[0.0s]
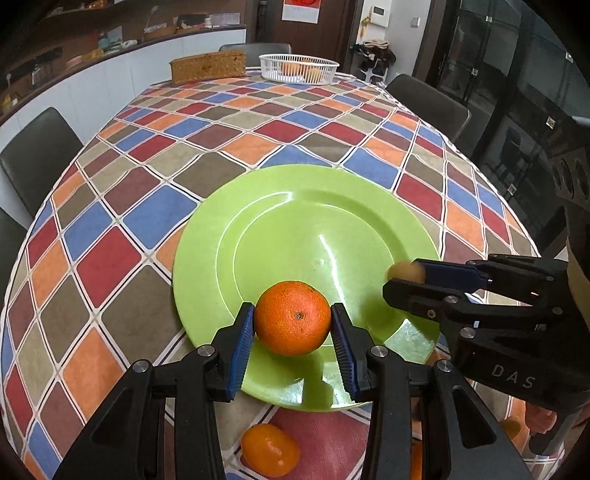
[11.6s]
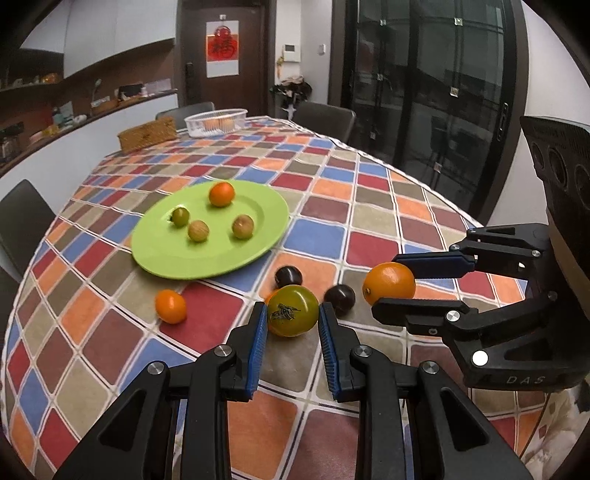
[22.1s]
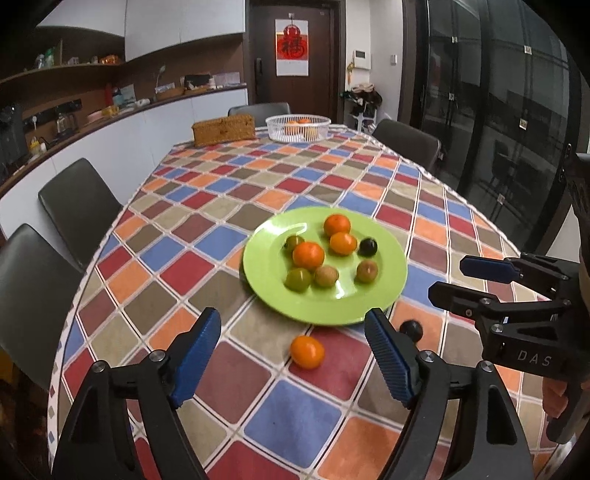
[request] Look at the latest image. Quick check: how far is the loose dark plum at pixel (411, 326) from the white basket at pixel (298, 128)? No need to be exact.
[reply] Approximately 769 millimetres.
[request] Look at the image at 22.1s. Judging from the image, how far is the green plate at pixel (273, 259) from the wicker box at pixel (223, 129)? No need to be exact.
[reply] Approximately 727 millimetres.
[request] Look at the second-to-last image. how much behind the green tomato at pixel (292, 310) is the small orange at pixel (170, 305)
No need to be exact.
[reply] Approximately 56 millimetres.
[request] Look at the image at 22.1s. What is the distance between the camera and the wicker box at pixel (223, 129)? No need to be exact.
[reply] Approximately 778 millimetres.
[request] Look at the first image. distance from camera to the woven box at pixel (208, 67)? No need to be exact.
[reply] Approximately 515 millimetres.
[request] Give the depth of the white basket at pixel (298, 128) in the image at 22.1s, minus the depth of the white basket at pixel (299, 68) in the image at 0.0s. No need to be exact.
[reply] 246 millimetres.
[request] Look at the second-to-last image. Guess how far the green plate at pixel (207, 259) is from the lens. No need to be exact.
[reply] Approximately 241 millimetres.
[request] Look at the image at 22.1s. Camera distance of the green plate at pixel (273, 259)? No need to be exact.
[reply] Approximately 305 millimetres.
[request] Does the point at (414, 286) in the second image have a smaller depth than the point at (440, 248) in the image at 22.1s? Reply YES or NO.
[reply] YES.
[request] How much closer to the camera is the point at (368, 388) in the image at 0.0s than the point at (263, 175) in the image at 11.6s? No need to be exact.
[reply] 371 millimetres.
